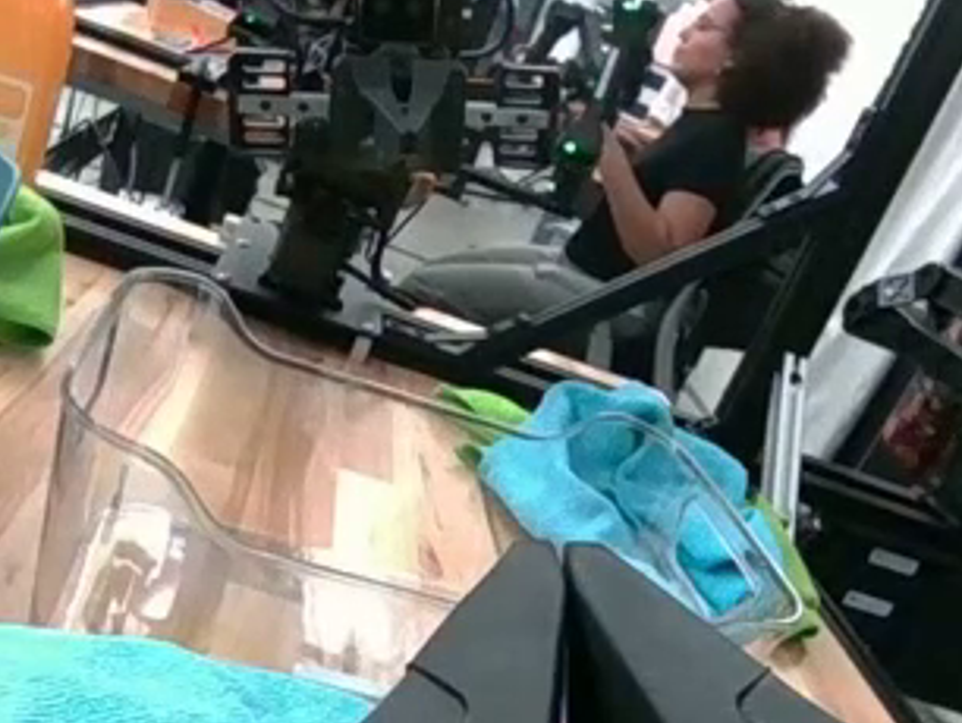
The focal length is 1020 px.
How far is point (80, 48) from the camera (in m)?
1.60
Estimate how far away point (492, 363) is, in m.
0.78
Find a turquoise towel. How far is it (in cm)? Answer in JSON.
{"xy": [589, 488], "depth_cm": 58.2}
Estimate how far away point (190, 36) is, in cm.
195.1
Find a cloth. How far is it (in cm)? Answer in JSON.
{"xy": [17, 287], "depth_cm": 55.2}
